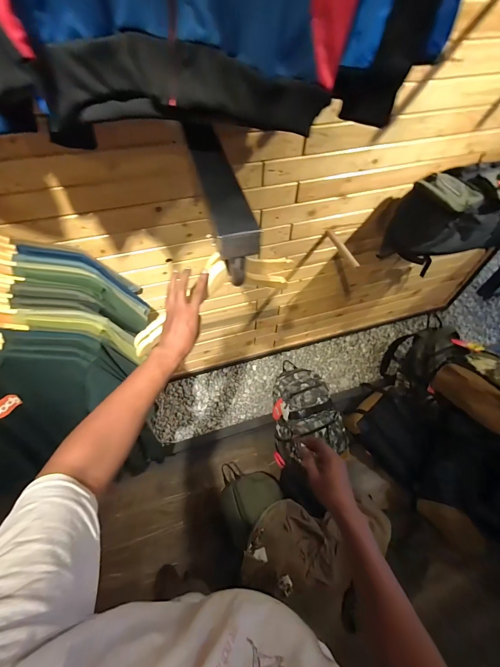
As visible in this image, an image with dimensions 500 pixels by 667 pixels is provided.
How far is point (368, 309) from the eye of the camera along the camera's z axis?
5.306ft

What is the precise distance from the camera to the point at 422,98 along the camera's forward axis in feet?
2.642

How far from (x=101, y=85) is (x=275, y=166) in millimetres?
537

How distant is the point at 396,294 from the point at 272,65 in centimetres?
140.1

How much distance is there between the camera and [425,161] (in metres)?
0.972

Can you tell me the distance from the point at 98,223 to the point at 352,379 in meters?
1.415

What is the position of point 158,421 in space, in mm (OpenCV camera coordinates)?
(-465, 450, 1490)

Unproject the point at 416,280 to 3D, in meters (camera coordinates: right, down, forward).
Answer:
(0.864, -0.271, 1.506)

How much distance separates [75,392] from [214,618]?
549 mm

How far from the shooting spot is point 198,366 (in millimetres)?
1558

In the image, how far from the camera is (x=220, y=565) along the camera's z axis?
3.637ft

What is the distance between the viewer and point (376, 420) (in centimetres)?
141.9

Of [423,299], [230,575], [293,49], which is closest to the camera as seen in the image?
[293,49]

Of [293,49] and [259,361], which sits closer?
[293,49]

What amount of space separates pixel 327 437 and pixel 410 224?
0.918 m

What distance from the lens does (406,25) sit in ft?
1.314

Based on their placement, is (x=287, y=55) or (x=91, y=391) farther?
(x=91, y=391)

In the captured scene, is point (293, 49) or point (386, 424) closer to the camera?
point (293, 49)

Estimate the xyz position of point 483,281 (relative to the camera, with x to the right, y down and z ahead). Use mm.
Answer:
(1591, -347, 1970)

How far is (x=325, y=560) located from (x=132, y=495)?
34.04 inches

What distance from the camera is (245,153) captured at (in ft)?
2.596

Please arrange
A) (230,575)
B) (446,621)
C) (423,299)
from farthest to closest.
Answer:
1. (423,299)
2. (446,621)
3. (230,575)

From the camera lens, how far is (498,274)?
1.845m
